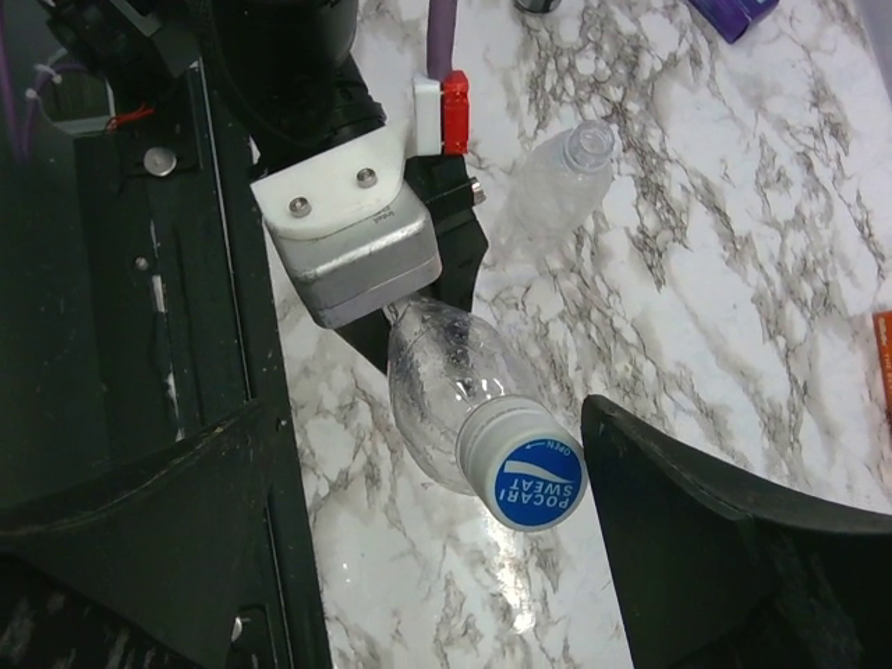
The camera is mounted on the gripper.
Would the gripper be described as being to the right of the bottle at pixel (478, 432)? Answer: no
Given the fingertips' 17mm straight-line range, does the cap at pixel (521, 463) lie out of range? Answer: yes
